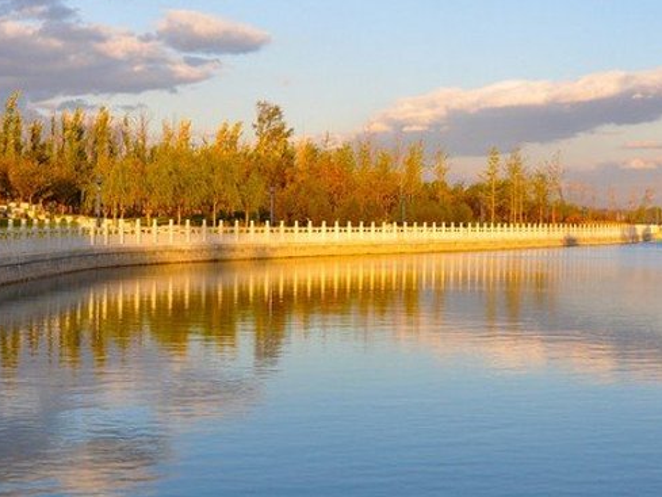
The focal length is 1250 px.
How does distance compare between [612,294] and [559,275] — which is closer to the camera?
[612,294]

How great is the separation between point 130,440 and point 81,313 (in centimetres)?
1663

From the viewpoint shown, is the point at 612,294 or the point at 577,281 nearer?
the point at 612,294

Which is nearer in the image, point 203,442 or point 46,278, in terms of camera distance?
point 203,442

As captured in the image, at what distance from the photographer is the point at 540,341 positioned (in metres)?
24.1

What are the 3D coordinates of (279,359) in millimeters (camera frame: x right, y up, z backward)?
(-846, -1827, -20737)

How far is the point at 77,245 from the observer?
1924 inches

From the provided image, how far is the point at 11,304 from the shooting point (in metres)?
32.0

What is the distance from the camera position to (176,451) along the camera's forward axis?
12.6m

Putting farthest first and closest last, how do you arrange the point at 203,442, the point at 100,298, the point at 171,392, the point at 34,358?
1. the point at 100,298
2. the point at 34,358
3. the point at 171,392
4. the point at 203,442

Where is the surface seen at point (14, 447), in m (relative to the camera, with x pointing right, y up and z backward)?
(-3.17, -1.99, -12.68)

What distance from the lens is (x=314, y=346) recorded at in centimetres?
2298

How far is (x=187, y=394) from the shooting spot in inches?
646

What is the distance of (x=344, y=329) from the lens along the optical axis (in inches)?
1035

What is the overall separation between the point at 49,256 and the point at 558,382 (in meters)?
30.0

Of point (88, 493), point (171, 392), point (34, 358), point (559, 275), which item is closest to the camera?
point (88, 493)

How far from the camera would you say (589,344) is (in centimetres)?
2387

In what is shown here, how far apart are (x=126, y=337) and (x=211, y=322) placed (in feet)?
12.1

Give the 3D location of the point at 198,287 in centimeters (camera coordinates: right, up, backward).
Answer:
(-423, -125, -4012)

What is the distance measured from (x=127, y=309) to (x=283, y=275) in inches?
746

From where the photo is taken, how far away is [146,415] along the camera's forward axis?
581 inches

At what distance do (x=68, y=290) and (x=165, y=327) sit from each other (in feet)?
40.9

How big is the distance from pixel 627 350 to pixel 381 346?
452 centimetres
